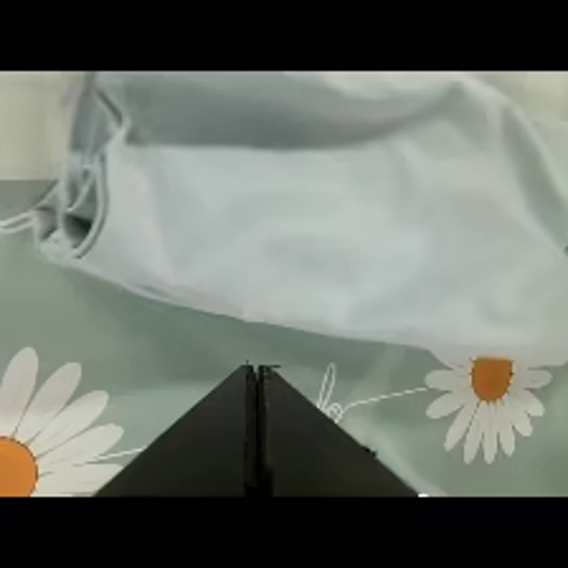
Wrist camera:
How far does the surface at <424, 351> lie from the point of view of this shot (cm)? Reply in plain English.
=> The surface at <424, 351> sits about 39.1 cm away.
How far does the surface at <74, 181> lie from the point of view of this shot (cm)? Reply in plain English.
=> The surface at <74, 181> sits about 28.5 cm away.
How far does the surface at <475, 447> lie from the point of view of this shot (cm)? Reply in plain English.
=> The surface at <475, 447> sits about 41.7 cm away.
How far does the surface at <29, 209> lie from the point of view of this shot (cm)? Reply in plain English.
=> The surface at <29, 209> sits about 27.6 cm away.
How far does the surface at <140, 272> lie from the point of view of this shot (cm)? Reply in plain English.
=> The surface at <140, 272> sits about 30.0 cm away.
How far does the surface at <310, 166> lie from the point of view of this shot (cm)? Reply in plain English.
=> The surface at <310, 166> sits about 35.0 cm away.
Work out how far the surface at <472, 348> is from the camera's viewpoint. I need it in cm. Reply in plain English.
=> About 41.0 cm from the camera.
